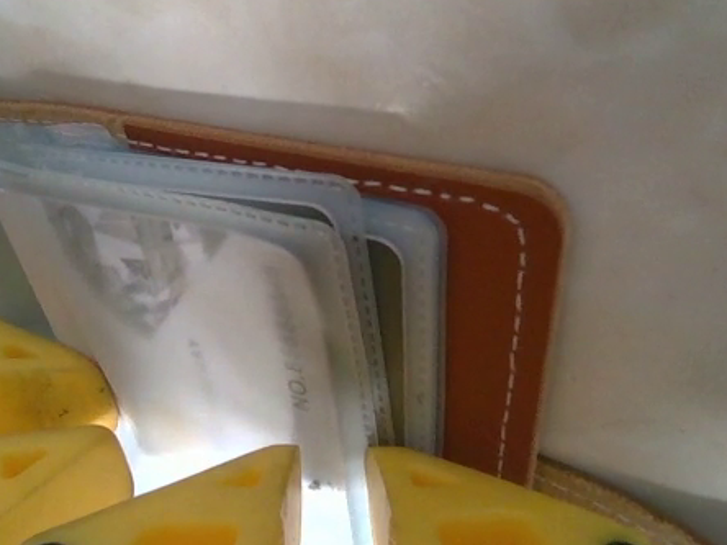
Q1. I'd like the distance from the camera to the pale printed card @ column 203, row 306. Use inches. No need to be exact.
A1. Somewhere near 3 in.

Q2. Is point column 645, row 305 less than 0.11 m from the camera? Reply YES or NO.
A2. YES

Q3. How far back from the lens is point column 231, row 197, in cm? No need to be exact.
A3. Point column 231, row 197 sits about 8 cm away.

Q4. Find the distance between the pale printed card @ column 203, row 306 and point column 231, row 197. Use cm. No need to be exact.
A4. Looks like 2 cm.

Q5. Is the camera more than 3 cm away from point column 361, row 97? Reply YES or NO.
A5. YES

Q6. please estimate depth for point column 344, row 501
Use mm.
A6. It's about 98 mm away.

